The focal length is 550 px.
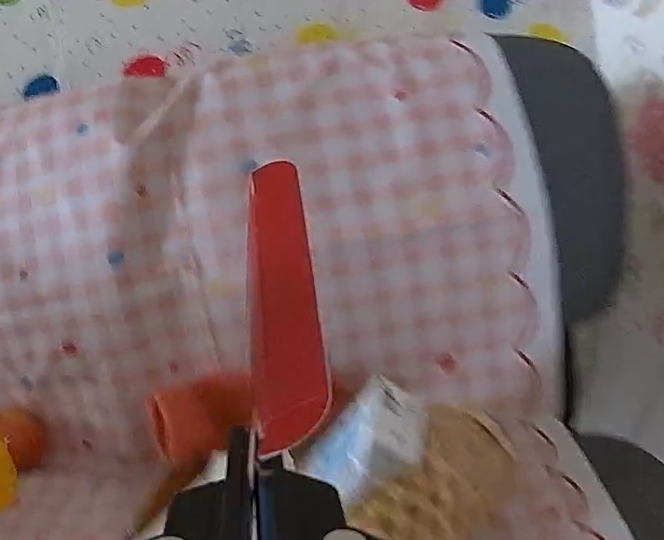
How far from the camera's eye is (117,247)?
43.1 centimetres

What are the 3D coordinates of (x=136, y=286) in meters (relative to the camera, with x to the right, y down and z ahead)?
(-0.164, 0.013, 0.439)

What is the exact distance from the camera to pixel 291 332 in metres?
0.121

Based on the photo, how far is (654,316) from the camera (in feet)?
2.126

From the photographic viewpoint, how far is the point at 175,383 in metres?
0.467

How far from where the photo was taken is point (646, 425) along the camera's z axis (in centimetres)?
67.3

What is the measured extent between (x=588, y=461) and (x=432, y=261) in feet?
0.716

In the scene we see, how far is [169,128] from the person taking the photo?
1.444 ft

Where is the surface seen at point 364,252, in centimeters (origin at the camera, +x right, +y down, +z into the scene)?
(2.7, -1.5, 45.3)

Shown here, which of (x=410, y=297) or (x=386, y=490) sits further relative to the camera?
(x=410, y=297)

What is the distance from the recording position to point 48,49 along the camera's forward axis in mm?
528

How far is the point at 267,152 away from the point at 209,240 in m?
0.087

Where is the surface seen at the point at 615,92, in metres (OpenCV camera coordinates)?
(0.394, -0.243, 0.649)

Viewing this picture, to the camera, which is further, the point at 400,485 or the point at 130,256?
the point at 130,256

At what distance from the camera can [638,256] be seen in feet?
2.195

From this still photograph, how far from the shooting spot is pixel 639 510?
1.099ft

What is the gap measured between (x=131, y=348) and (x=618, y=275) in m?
0.445

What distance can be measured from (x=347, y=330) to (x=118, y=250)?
20.6 cm

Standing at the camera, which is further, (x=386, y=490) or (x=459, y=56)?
(x=459, y=56)

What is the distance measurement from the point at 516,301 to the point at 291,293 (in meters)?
0.375

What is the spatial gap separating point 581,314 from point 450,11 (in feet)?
1.283
